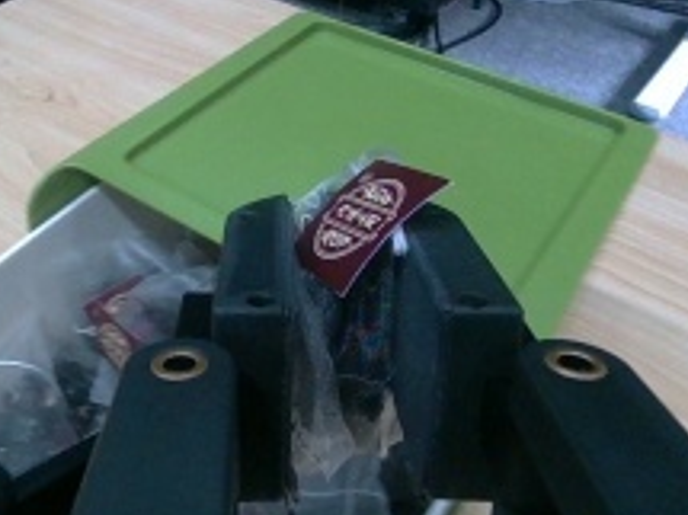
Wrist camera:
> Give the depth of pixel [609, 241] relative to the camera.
I'd say 14.8 inches.
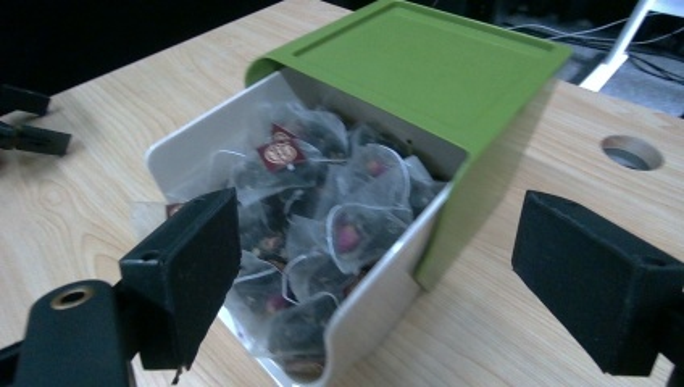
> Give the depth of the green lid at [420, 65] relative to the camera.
I'd say 8.0 inches.
